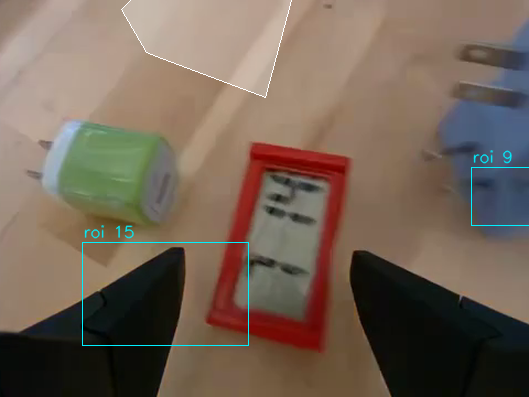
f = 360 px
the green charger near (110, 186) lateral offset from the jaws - left 0.050 m
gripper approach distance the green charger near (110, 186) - 0.013 m
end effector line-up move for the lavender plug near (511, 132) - right 0.063 m, up 0.041 m
